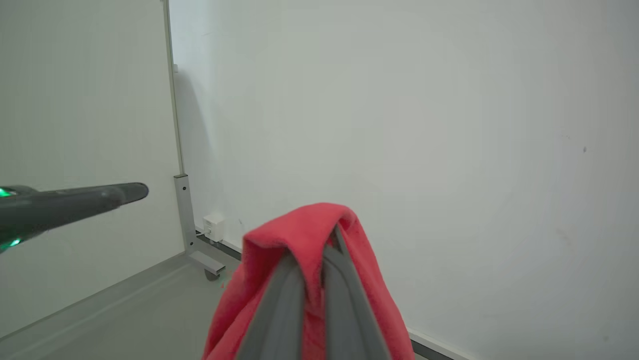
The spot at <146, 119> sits 72 cm from the camera.
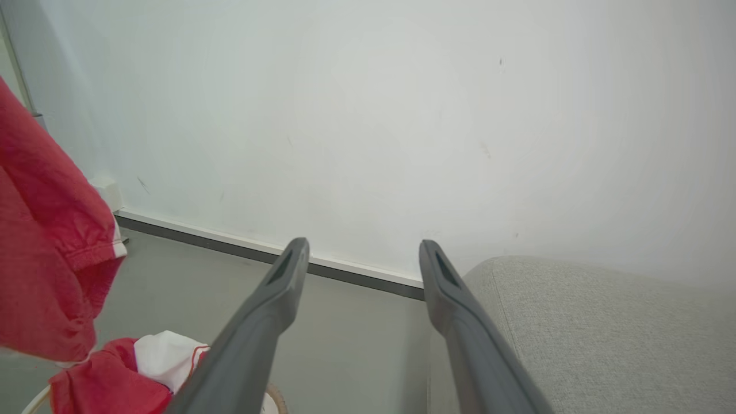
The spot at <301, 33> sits 54 cm from the camera.
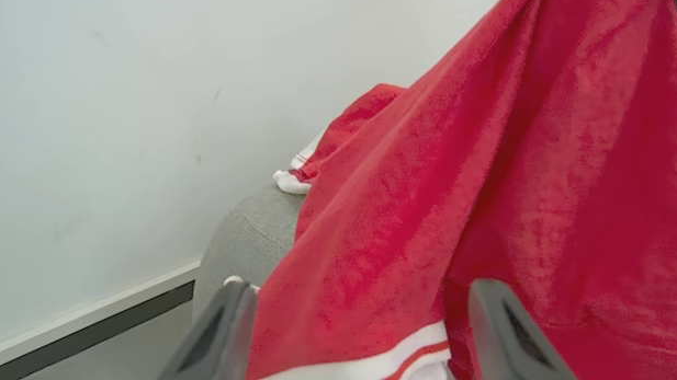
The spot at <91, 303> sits 75 cm from the camera.
